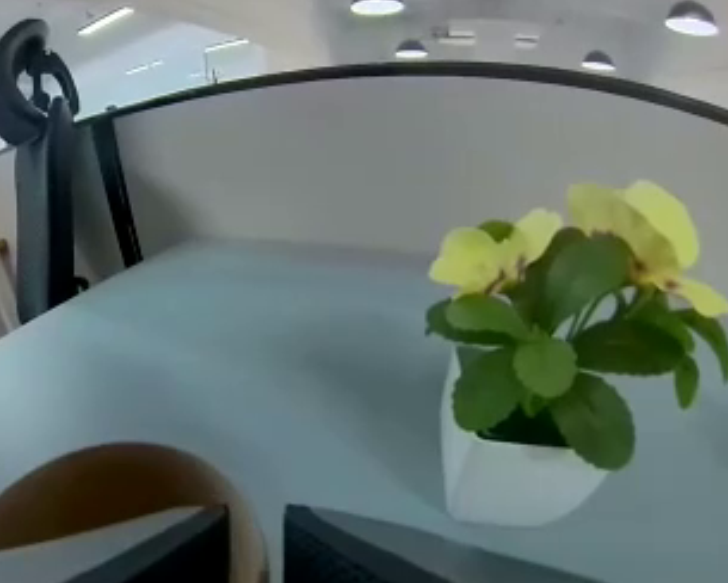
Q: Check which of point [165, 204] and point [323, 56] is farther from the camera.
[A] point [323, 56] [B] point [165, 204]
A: [A]
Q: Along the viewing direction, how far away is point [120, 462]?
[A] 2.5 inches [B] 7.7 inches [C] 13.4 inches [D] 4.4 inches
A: [D]
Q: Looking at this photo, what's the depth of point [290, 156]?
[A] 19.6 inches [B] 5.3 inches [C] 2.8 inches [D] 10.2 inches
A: [A]
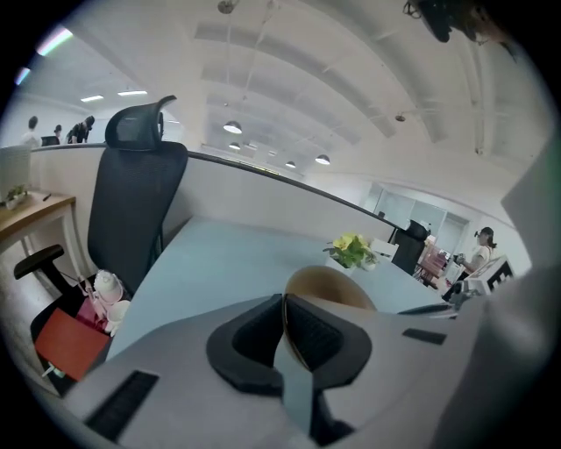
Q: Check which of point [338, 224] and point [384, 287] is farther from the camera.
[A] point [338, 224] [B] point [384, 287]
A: [A]
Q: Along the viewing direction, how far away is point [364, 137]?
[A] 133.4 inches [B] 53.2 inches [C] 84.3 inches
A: [A]
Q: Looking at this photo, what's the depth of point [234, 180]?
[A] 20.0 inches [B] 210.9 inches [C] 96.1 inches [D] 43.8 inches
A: [A]
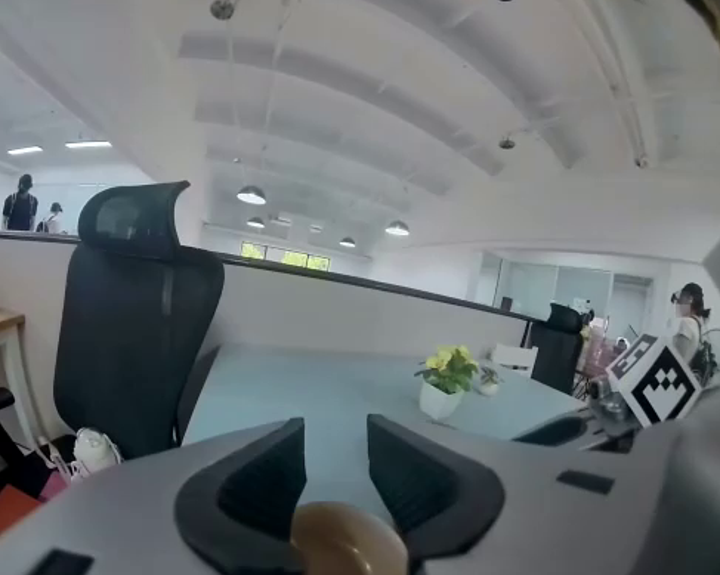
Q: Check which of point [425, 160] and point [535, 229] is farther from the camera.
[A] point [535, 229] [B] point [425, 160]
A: [B]
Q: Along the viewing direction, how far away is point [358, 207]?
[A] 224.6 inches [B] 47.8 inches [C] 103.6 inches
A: [A]
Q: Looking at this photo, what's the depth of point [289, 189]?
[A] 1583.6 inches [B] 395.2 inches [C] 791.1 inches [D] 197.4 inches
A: [D]
